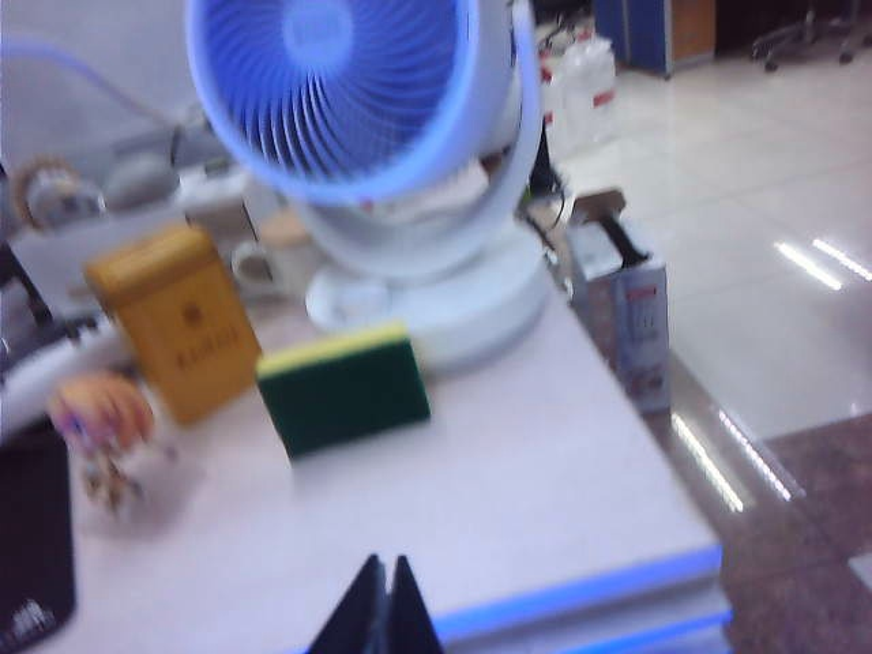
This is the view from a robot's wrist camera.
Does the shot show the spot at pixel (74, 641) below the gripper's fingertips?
yes
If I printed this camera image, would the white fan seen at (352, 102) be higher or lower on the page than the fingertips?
higher
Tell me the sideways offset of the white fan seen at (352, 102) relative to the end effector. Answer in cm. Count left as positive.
6
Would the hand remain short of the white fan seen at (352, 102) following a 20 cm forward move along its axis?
yes
